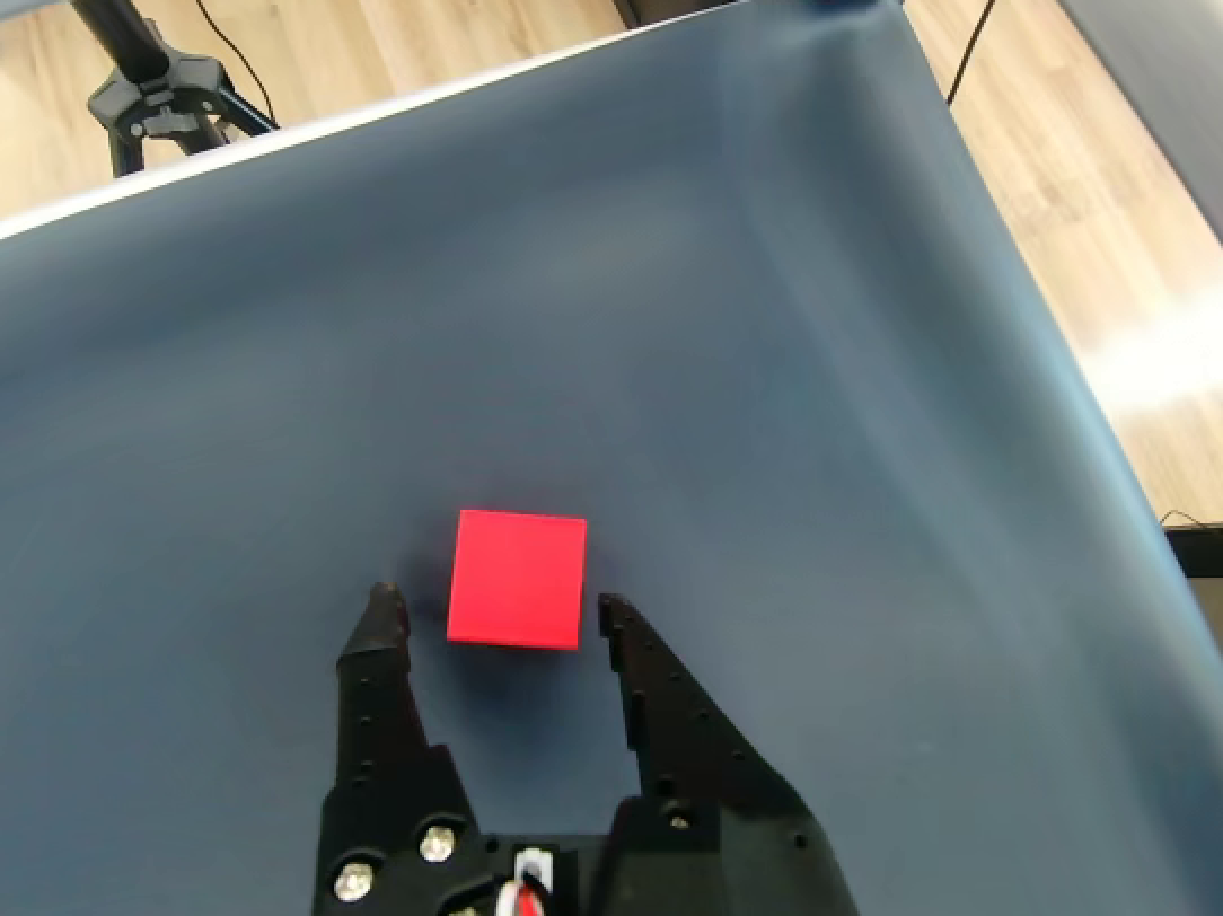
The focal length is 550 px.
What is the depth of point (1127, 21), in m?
0.094
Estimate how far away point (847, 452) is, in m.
0.159
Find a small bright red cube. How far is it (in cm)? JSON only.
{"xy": [544, 603], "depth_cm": 12.9}
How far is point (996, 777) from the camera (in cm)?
14.7
